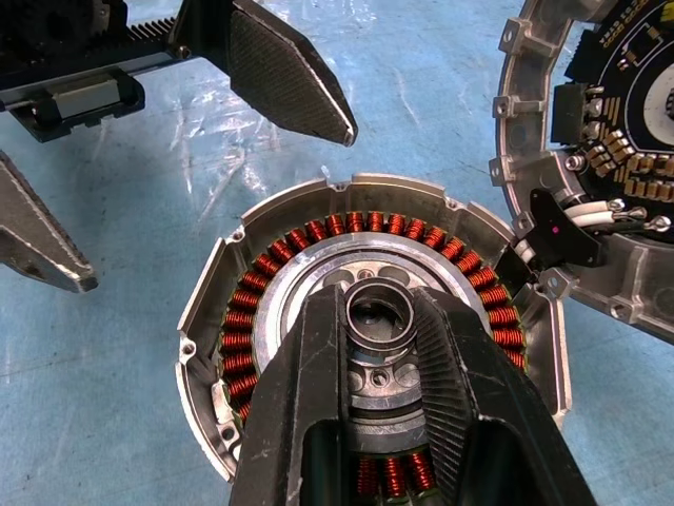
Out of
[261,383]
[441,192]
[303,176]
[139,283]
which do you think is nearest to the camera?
[261,383]

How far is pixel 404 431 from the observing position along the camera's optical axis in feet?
0.285

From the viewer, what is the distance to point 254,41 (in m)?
0.119

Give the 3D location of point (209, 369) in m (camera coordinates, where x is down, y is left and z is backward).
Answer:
(0.029, 0.031, -0.105)

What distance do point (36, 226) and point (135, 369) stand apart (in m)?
0.070

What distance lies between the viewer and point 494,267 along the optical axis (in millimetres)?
120

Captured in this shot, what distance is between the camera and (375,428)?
8.7 centimetres

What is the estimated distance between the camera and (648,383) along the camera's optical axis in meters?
0.123

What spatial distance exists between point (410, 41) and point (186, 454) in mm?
230

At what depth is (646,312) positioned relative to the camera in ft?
0.274

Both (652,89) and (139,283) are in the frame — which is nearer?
(652,89)

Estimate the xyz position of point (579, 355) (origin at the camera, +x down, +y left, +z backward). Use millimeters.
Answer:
(31, -77, -128)

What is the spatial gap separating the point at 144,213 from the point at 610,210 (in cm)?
15.3

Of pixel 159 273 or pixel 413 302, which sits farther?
pixel 159 273

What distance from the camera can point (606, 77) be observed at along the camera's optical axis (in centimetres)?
8.9

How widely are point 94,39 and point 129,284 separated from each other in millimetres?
79

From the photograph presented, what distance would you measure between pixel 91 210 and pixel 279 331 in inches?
4.32

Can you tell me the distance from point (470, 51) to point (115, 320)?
221mm

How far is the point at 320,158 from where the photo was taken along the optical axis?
0.180 metres

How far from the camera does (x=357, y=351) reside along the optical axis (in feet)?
0.311

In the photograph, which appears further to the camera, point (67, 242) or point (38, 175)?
point (38, 175)

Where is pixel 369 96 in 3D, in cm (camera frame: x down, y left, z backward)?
(-7.9, -1.9, -20.5)

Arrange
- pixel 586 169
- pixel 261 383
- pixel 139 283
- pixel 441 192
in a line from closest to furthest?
pixel 261 383 → pixel 586 169 → pixel 441 192 → pixel 139 283
